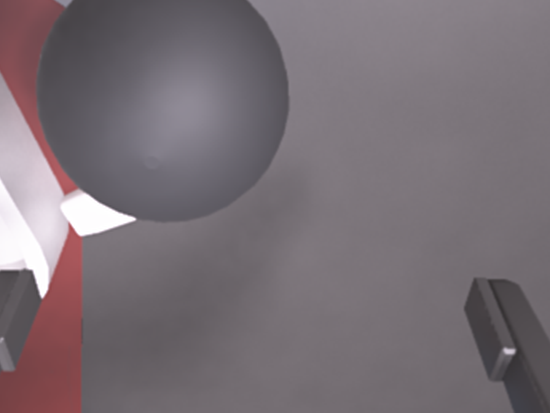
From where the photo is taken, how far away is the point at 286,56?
16.5 centimetres

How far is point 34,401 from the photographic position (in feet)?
0.798

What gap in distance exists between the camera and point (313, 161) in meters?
0.184

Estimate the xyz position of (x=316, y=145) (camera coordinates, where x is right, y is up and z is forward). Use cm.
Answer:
(1.2, 1.8, 18.1)

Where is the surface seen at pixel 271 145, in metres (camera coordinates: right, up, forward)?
(-0.001, 0.013, 0.131)

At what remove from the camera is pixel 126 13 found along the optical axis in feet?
0.373

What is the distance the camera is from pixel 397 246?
205 millimetres

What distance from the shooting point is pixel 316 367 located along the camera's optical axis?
9.39 inches

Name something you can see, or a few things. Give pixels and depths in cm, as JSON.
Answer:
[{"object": "ball", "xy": [161, 93], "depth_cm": 11.2}]

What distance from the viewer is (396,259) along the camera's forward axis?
20.8cm

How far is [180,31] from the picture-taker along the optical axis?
114 mm
